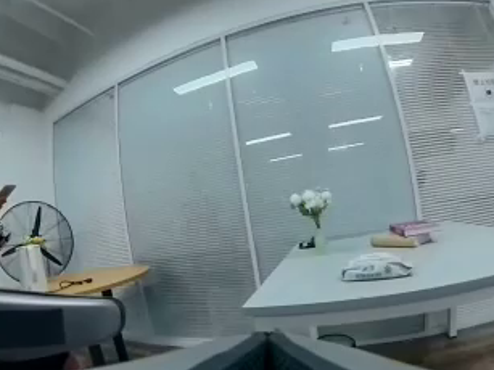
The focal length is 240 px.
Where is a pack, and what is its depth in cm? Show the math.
Location: (375, 269)
Opposite edges: (343, 267), (411, 267)
Apparent span = 411 - 343 = 68 px
Real span ≈ 18.4 cm
Depth = focal length × real span / apparent span = 240 × 18.4 / 68 = 64.9 cm
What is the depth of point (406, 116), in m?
1.39
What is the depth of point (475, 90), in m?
1.25
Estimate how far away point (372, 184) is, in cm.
145.9
